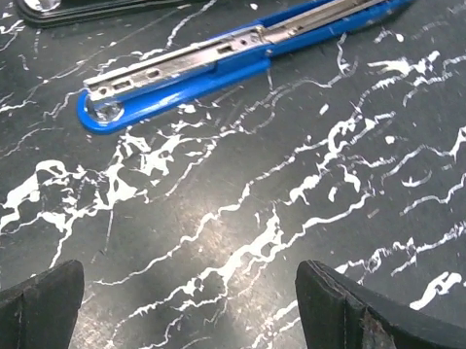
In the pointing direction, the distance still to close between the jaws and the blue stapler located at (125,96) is 159 millimetres.
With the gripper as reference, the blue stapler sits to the left.
